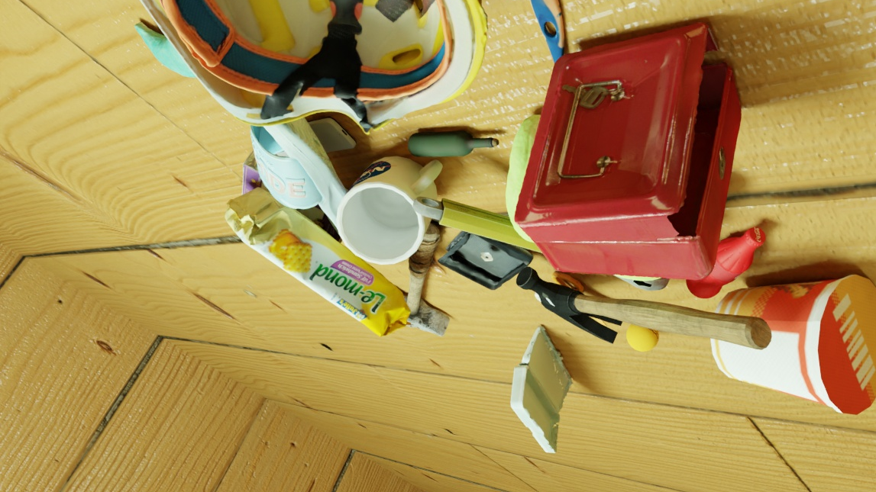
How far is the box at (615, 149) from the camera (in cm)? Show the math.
Endpoints: (678, 26), (678, 279)
True size ≈ 18.0 cm
Size in the image = 279 − 26 = 253 px
Focal length ≈ 700 px
Distance = focal length × true size ÷ size in the image = 700 × 18.0 ÷ 253 = 49.8 cm
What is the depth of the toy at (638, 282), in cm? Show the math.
Endpoints: (527, 117), (662, 289)
True size ≈ 19.9 cm
Size in the image = √((662 − 527)² + (289 − 117)²) = 219 px
Distance = focal length × true size ÷ size in the image = 700 × 19.9 ÷ 219 = 63.6 cm
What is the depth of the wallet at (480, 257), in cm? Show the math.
Endpoints: (452, 240), (518, 273)
True size ≈ 9.3 cm
Size in the image = √((518 − 452)² + (273 − 240)²) = 74 px
Distance = focal length × true size ÷ size in the image = 700 × 9.3 ÷ 74 = 88.0 cm
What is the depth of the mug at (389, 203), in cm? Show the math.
Endpoints: (387, 156), (387, 265)
True size ≈ 11.6 cm
Size in the image = 265 − 156 = 109 px
Distance = focal length × true size ÷ size in the image = 700 × 11.6 ÷ 109 = 74.5 cm
